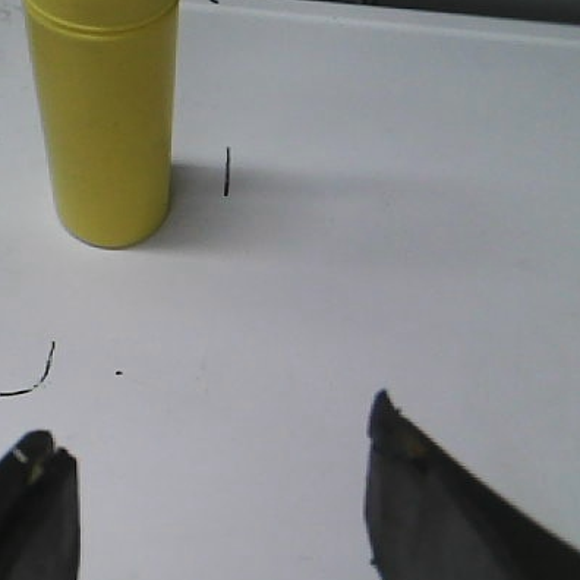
how far do I still have to push forward to be even with the bottle
=> Around 18.4 cm
How far across, left or right, is the bottle from the jaws?
=> 4.2 cm left
